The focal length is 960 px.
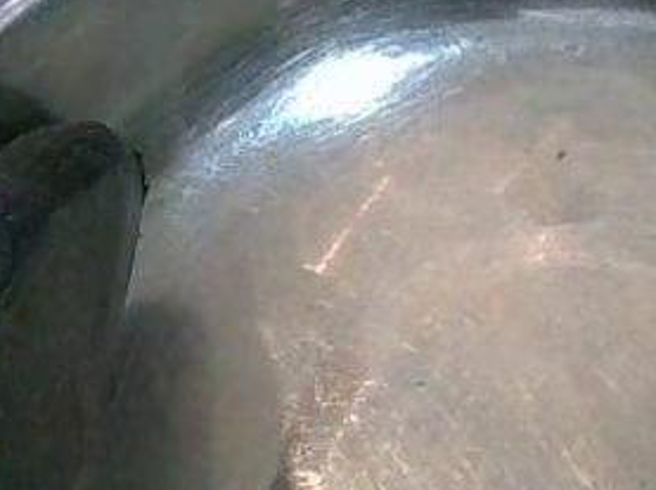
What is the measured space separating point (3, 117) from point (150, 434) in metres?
0.04

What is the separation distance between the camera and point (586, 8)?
11.8 cm

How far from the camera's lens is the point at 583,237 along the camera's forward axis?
0.11 metres

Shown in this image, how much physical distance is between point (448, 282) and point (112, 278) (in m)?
0.04

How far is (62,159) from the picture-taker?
0.297 ft

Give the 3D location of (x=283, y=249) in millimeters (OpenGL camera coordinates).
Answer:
(-5, 0, -114)

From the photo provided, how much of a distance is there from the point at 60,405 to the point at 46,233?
15 millimetres

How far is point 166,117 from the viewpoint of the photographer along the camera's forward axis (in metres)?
0.12

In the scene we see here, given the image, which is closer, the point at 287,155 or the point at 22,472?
the point at 22,472

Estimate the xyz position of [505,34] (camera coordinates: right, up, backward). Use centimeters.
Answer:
(2.3, 2.7, -11.9)

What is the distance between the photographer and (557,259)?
112 mm

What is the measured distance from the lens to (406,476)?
10.4 cm

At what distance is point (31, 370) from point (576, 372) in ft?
0.20

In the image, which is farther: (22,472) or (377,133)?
(377,133)

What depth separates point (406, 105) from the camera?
0.12 metres

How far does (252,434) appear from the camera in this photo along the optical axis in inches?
4.22

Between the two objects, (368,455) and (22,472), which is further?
(368,455)

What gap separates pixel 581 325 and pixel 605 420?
11 millimetres

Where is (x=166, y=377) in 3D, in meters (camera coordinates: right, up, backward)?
(-0.018, -0.014, -0.110)

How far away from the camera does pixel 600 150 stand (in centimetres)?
11.6

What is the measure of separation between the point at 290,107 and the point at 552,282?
1.50 inches
